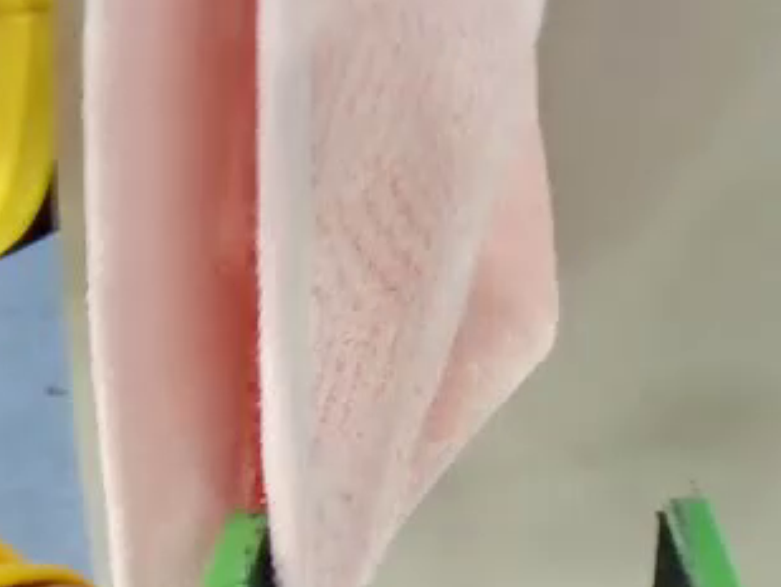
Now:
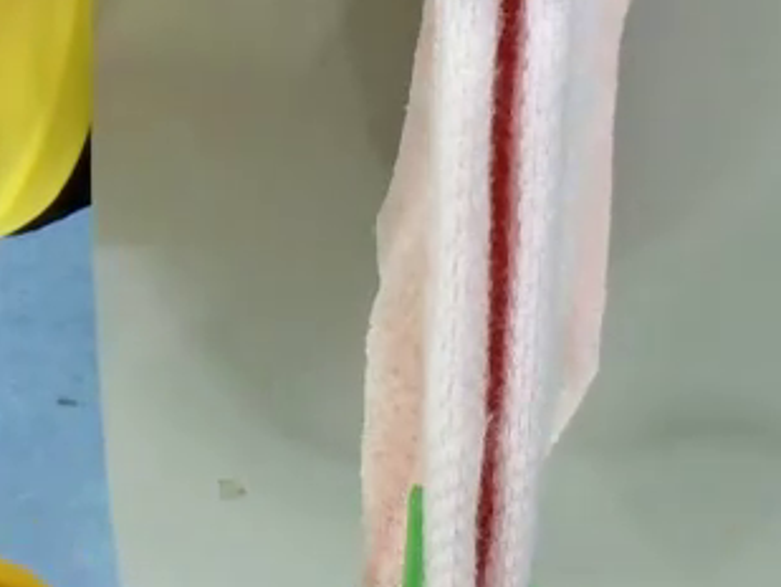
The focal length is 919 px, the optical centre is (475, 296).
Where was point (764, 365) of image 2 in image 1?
[701, 325]
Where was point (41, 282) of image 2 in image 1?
[27, 273]
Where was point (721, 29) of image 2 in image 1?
out of view
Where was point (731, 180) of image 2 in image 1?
[663, 144]
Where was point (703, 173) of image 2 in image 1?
[635, 137]
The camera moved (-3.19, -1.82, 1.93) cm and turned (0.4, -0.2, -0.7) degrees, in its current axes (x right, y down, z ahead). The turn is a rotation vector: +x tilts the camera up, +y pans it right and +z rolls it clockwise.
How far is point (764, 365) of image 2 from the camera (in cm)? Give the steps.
Same point in image 1: (701, 325)
Lens distortion: too large to triangulate
Depth by eye ≈ 51.7 cm
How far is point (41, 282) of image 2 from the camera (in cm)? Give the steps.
Same point in image 1: (27, 273)
Lens distortion: too large to triangulate
Depth by eye ≈ 162.3 cm
